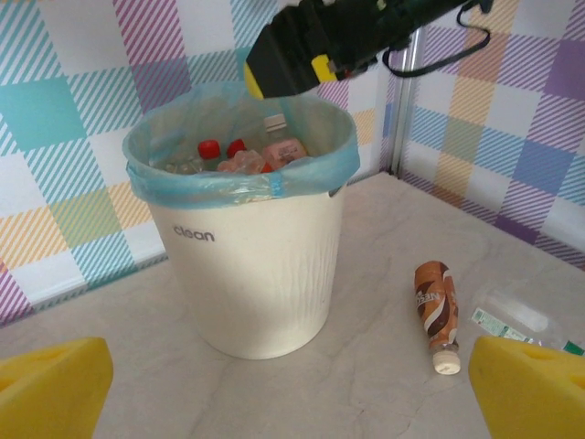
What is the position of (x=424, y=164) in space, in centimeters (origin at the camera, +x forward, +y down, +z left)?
(91.2, -14.4, -34.9)

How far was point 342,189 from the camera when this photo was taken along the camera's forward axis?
1.332ft

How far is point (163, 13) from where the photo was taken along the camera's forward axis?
51.9 centimetres

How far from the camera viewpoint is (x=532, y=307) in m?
0.557

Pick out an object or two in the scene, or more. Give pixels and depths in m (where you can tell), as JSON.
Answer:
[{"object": "bin", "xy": [255, 265], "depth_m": 0.395}, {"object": "clear bottle", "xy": [512, 315]}]

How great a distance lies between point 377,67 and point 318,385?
673mm

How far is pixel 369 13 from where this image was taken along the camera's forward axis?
0.273 meters

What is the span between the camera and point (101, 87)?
518 millimetres

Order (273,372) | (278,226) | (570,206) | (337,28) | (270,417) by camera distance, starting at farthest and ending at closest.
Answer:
(570,206) > (273,372) > (270,417) > (278,226) > (337,28)

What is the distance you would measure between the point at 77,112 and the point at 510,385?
0.594 m

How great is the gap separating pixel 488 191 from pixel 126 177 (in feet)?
2.437

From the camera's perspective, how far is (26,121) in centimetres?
48.6

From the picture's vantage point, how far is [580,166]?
0.632 m

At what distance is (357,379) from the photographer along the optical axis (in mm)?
471

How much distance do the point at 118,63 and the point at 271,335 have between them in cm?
44.3

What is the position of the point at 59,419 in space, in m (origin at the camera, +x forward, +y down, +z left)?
(0.073, 0.041, 0.047)

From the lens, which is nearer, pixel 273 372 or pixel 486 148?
pixel 273 372

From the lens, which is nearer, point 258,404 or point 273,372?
point 258,404
